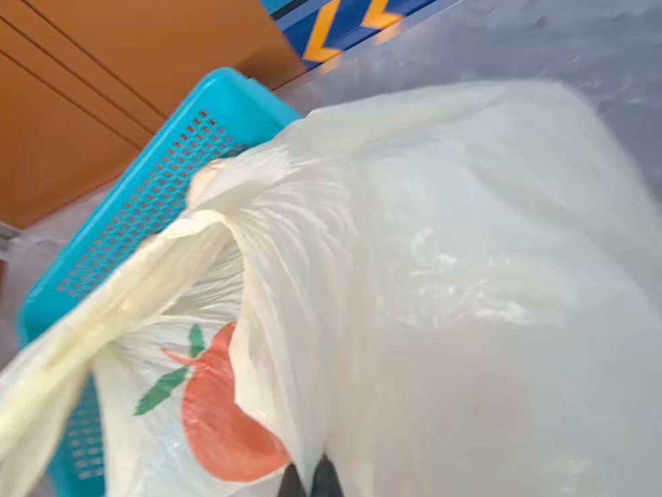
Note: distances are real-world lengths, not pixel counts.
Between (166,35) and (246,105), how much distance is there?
0.470 ft

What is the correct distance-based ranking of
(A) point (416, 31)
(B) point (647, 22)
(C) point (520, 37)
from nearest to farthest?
(B) point (647, 22)
(C) point (520, 37)
(A) point (416, 31)

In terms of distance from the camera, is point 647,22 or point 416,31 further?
point 416,31

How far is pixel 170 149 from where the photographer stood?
0.50 meters

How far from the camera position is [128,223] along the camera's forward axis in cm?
51.3

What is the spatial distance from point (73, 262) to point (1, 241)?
39.0 cm

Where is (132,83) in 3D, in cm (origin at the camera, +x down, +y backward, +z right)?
(-19.8, -56.3, -25.8)

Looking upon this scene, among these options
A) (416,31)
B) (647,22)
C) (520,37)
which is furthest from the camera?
(416,31)

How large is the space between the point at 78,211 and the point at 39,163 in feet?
0.29

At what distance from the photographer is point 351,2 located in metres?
0.53

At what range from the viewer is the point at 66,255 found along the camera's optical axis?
491 millimetres

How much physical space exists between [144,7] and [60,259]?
0.913ft

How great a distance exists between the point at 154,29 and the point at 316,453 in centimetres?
53.8

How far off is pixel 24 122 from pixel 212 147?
28.4cm

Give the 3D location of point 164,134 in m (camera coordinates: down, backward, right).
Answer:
(-0.118, -0.489, -0.186)

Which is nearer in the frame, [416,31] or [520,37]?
[520,37]

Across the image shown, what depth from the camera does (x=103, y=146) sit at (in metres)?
0.65

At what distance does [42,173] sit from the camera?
2.207ft

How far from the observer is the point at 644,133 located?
1.235ft

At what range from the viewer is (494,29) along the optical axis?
47.4cm

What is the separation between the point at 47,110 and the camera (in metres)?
0.57

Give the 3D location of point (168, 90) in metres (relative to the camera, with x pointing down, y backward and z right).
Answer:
(-0.197, -0.586, -0.218)

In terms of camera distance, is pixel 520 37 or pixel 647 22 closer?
pixel 647 22
